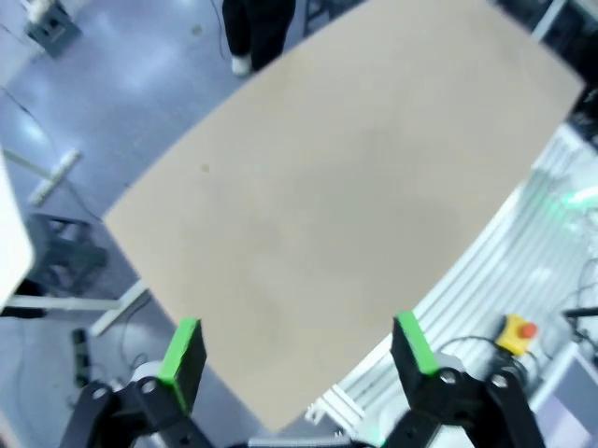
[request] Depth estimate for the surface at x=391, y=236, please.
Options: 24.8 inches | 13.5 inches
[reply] 24.8 inches
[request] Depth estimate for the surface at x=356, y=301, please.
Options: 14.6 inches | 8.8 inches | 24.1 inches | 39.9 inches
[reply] 24.1 inches
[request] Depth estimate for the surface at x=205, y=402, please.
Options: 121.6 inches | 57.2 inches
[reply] 57.2 inches
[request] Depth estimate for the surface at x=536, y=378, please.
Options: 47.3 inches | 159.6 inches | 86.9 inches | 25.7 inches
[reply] 25.7 inches
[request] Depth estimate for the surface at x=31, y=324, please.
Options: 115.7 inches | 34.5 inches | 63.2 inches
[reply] 63.2 inches
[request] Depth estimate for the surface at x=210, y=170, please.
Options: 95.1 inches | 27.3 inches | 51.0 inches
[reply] 27.3 inches
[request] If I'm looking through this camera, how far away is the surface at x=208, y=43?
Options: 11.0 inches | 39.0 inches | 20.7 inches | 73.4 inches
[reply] 73.4 inches
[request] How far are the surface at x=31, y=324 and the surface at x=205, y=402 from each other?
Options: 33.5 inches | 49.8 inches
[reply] 49.8 inches
